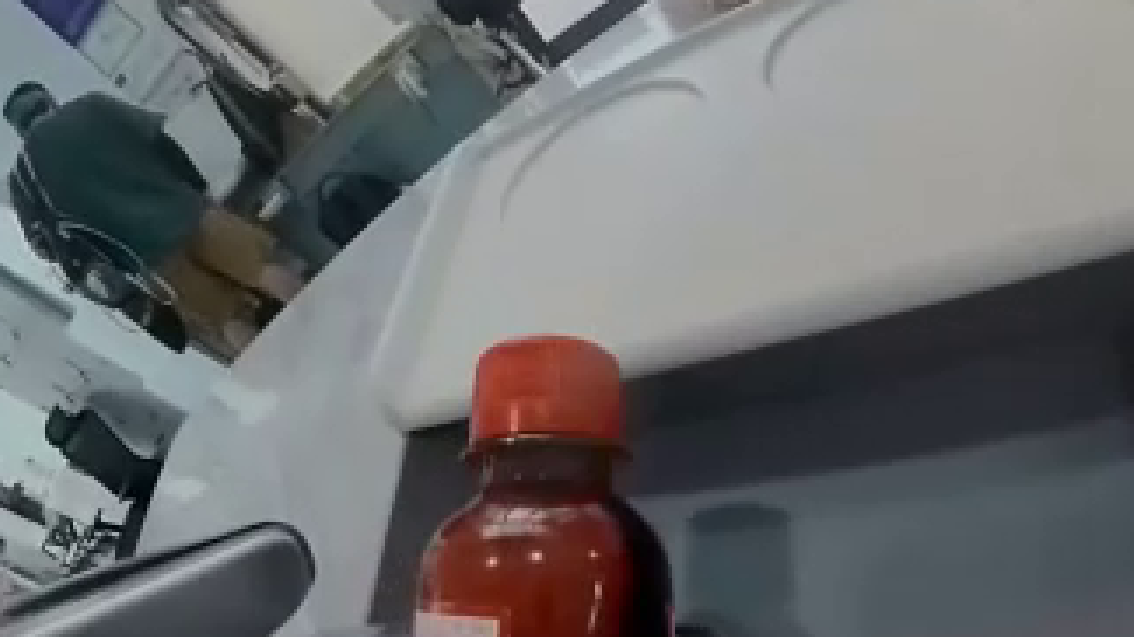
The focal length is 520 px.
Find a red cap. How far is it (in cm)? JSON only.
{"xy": [540, 383], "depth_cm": 8.6}
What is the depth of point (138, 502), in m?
2.380
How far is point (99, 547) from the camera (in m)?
2.326
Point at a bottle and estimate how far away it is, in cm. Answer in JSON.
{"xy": [547, 600], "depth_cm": 7.6}
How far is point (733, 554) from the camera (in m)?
0.135
